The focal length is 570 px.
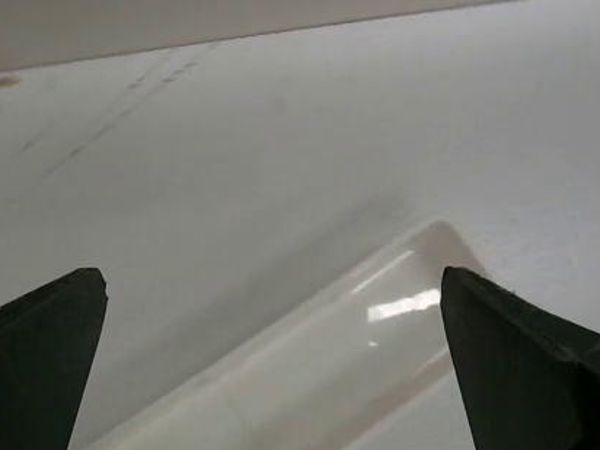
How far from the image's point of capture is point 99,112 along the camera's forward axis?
47.5 centimetres

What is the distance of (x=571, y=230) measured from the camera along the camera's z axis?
1.494ft

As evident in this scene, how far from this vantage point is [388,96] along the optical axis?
0.481 m

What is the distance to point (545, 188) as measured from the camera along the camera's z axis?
1.520ft

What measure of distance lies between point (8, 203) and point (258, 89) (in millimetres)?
225

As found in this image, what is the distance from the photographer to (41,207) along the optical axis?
45.6cm

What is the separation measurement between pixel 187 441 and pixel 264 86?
0.288 meters

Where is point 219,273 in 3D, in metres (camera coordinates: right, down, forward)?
(-0.063, 0.037, 0.444)

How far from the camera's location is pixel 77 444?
415 millimetres

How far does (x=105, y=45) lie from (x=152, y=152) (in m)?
0.096

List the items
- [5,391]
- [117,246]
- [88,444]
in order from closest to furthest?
1. [5,391]
2. [88,444]
3. [117,246]

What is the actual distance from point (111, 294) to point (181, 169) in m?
0.114

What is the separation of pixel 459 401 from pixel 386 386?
0.055m

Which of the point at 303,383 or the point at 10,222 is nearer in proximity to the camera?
the point at 303,383

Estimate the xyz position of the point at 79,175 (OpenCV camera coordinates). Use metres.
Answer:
(-0.181, -0.041, 0.462)

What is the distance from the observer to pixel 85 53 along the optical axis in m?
0.469

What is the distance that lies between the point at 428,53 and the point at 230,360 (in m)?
0.304

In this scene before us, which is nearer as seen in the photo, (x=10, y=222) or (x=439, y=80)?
(x=10, y=222)

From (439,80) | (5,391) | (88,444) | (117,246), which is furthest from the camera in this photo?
(439,80)

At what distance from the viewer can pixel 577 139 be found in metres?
0.473

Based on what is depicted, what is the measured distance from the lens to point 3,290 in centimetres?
43.9

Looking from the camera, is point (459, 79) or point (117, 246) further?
point (459, 79)

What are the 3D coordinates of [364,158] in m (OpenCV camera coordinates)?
(0.053, -0.055, 0.468)
